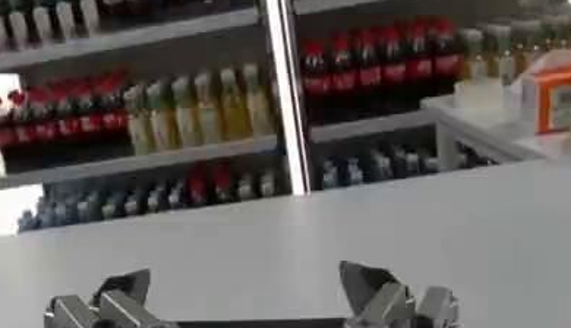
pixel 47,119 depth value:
55.0 inches
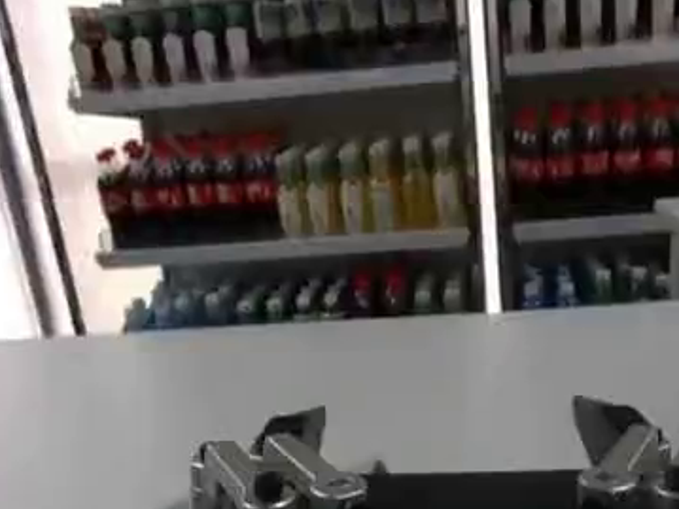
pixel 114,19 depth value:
59.9 inches
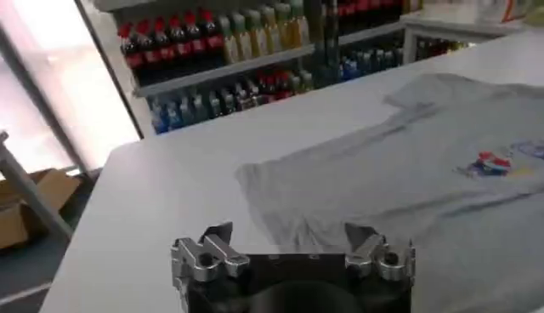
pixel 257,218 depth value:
14.4 inches
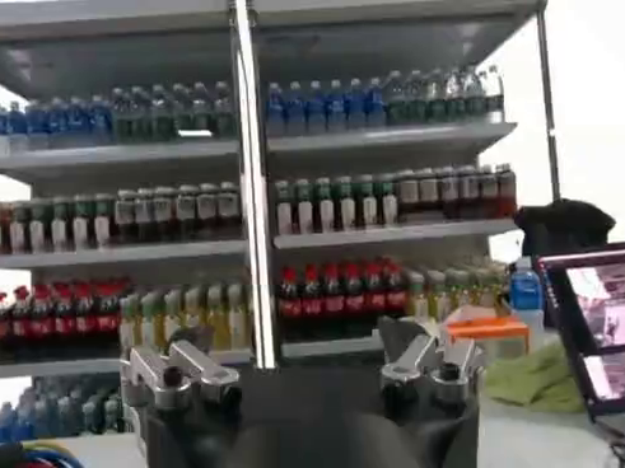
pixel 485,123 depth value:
60.0 inches
